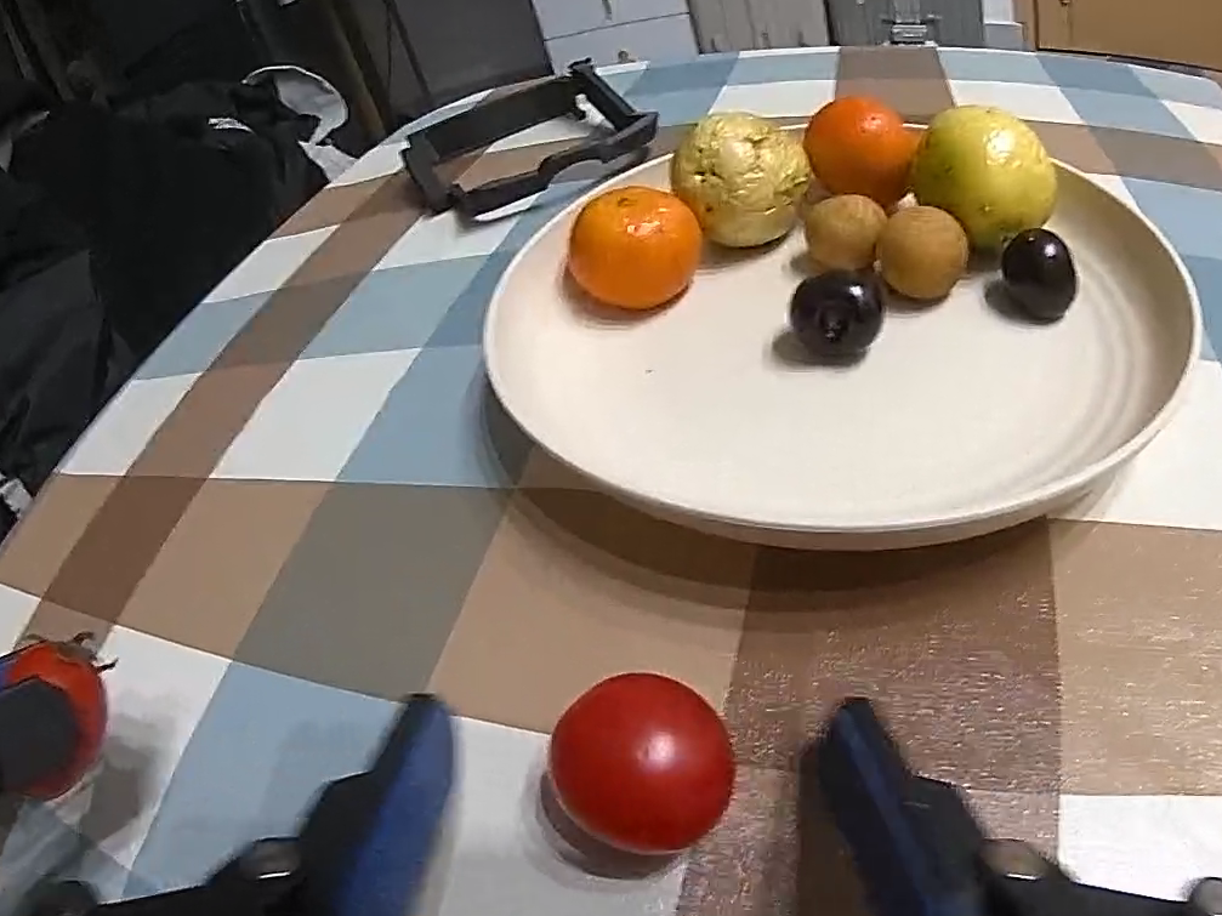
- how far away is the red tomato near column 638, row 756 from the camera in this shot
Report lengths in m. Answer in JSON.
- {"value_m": 0.11}
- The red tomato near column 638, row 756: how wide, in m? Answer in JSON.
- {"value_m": 0.03}
